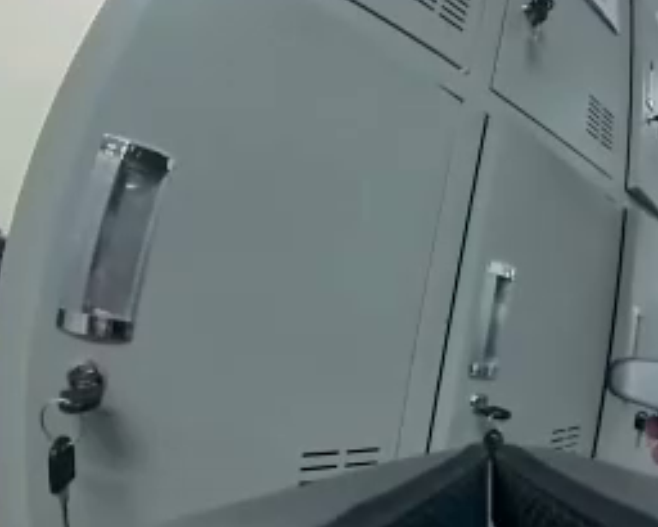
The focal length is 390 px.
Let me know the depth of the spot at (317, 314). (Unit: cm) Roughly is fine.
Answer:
28cm.
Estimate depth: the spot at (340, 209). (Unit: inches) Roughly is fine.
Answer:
11in.
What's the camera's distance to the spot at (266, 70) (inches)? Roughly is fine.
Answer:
10in.
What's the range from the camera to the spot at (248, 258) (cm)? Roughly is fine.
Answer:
26cm.
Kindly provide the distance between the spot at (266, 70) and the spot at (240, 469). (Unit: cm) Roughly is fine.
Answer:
27cm.
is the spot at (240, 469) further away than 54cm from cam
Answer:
No.
